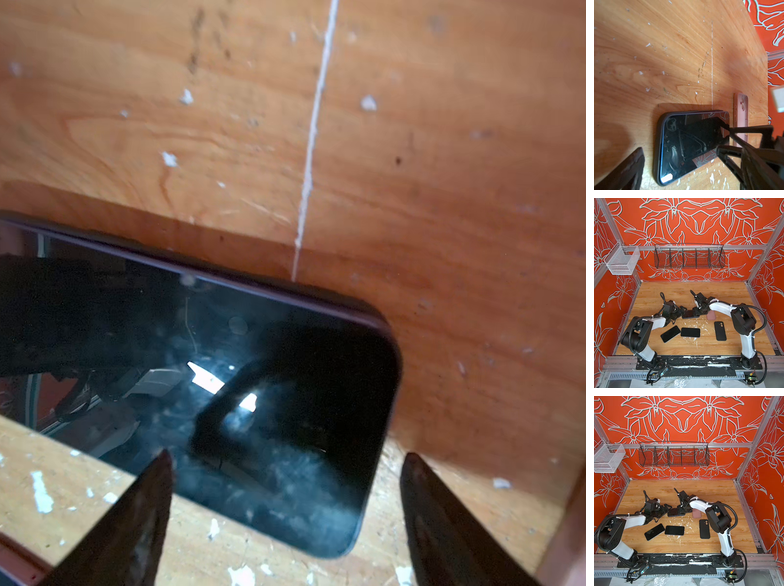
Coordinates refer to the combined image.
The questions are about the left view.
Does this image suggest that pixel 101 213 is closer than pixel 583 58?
No

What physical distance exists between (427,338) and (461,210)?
0.035 meters

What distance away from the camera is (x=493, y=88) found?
0.271 feet

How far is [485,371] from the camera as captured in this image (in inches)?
3.81

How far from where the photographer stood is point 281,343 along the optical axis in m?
0.094

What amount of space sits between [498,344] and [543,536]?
0.192ft

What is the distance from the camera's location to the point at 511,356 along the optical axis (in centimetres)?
9.4

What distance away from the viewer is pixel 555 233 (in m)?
0.086

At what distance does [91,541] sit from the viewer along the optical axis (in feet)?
0.213

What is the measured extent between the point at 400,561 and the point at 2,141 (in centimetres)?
19.7

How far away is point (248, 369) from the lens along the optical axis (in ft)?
0.323

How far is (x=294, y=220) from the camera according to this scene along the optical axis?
0.100 meters

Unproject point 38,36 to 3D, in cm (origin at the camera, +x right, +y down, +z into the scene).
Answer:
(-8.5, -8.0, 10.5)

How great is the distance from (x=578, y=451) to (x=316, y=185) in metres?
0.103

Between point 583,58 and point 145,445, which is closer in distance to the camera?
point 583,58

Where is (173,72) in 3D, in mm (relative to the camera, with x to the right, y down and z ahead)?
(-37, -63, 98)
